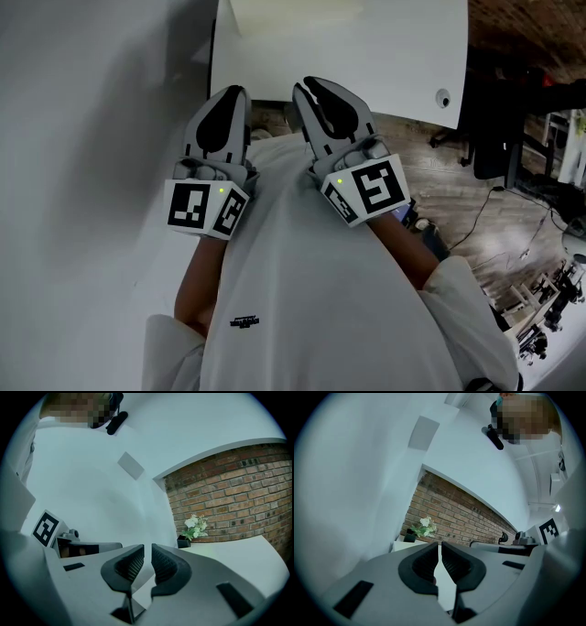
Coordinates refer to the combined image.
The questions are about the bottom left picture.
From where this photo was taken, how far away is pixel (104, 464)? (in cm) Leave out the unit.
46.5
Given pixel (136, 456) and the potted plant @ (195, 527), return the one farther from the camera.
pixel (136, 456)
Along the viewing direction, how far away is pixel (90, 507)? (in cm) Leave out the unit.
36.7
Depth estimate for pixel (90, 481), please. (in cm) Leave out the unit.
38.2
Pixel (106, 453) or pixel (90, 548): which one is farther away from the camera?
pixel (106, 453)
